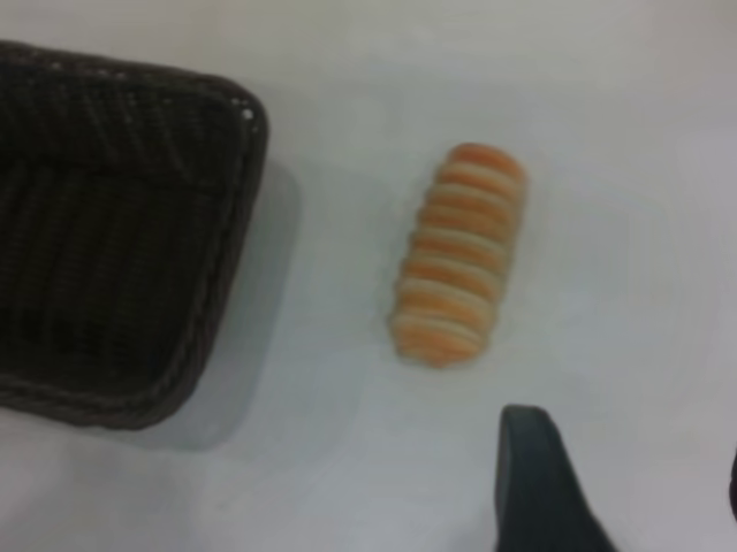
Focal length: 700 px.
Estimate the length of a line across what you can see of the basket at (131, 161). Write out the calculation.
Actual size ≈ 20.2 cm
Edge pixels: (79, 425), (138, 65)
Size in pixels = √((138 - 79)² + (425 - 65)²) = 365 px
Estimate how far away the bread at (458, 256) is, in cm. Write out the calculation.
Actual size ≈ 14.3 cm
Edge pixels: (428, 362), (491, 147)
Size in pixels = √((491 - 428)² + (362 - 147)²) = 224 px
Distance = focal length × actual size / size in pixels = 700 × 14.3 / 224 = 44.7 cm
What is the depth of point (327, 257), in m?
0.46
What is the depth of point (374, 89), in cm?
50.6
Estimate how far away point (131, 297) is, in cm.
45.0
